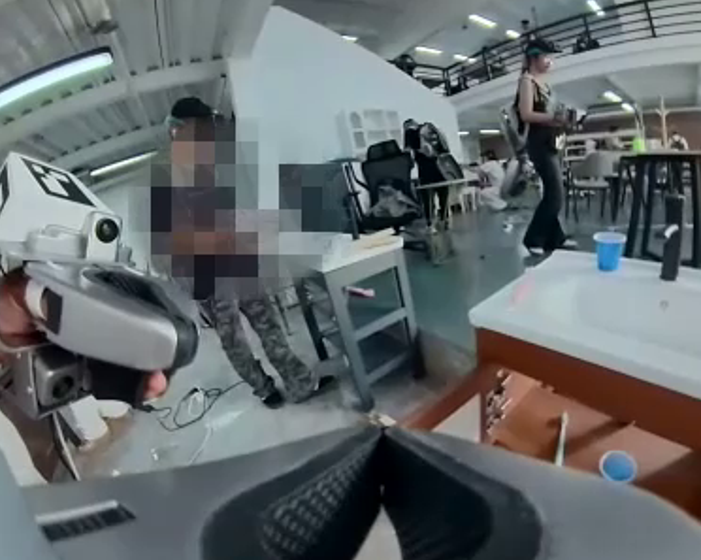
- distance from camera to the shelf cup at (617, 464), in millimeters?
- 342 millimeters
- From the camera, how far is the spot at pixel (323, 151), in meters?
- 3.604 meters
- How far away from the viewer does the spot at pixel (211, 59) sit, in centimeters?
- 262.9 centimeters
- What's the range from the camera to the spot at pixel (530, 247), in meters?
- 2.128 meters
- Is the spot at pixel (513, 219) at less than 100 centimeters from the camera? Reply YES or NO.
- NO
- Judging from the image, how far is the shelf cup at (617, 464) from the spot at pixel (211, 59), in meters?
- 4.187 meters
